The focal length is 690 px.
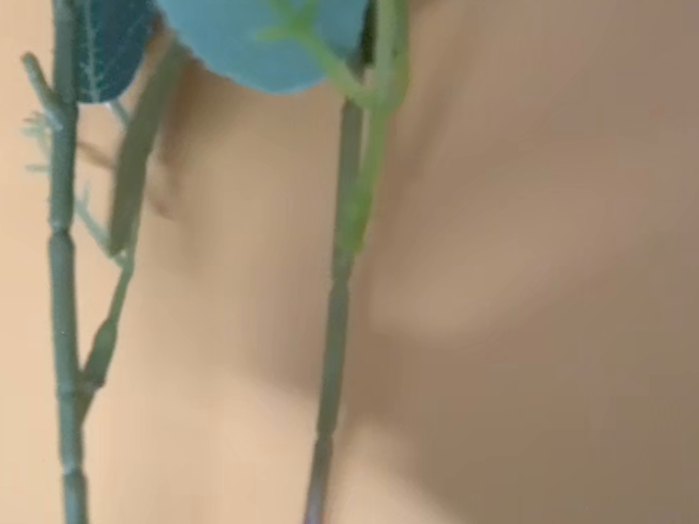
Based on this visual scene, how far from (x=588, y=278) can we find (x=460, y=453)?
0.102ft

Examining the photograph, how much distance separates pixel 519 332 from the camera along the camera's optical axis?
0.364 ft

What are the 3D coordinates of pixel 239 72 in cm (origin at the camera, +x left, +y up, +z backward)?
(1.4, 2.3, -8.5)

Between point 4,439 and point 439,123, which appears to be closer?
point 439,123

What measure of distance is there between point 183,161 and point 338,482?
0.06 metres

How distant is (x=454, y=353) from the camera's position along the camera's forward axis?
4.47 inches

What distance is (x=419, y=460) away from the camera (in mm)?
117

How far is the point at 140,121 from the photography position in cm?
12.3

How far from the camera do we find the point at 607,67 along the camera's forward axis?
4.12 inches

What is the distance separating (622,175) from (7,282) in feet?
0.38

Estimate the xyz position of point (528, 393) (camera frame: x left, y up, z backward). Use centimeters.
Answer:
(-2.5, -1.8, -11.1)

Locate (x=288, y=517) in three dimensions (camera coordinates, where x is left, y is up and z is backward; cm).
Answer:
(1.2, -4.1, -12.3)

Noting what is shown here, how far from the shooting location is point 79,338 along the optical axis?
131 millimetres

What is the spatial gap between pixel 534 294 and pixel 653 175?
0.85 inches

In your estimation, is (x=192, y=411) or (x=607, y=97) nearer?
(x=607, y=97)

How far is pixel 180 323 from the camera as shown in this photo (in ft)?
0.41

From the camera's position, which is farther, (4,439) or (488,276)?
(4,439)

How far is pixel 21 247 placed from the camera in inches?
5.34

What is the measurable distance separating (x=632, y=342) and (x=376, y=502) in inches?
1.76

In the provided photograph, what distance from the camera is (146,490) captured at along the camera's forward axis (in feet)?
0.43

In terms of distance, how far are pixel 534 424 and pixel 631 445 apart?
0.01 metres
